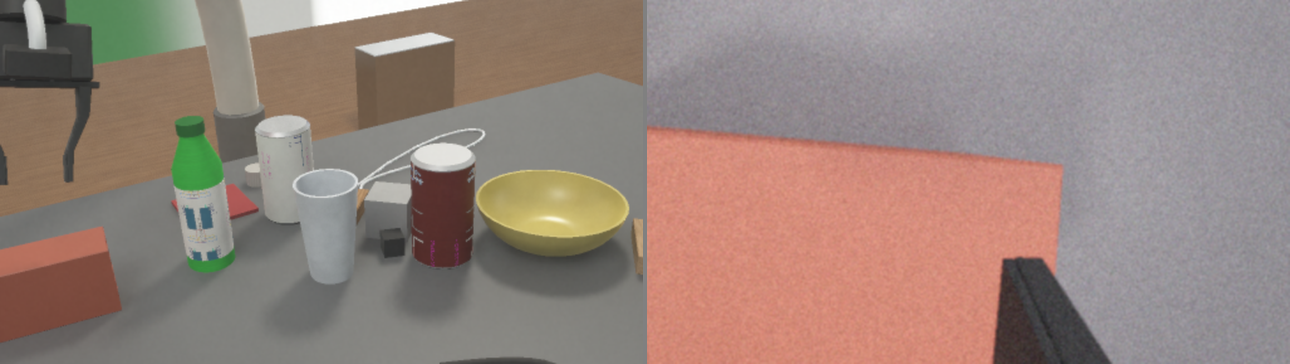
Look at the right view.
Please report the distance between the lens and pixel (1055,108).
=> 29 cm
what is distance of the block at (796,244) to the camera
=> 18 cm
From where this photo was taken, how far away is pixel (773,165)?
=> 18 cm
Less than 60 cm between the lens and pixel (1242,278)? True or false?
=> true
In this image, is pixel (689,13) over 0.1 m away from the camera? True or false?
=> true
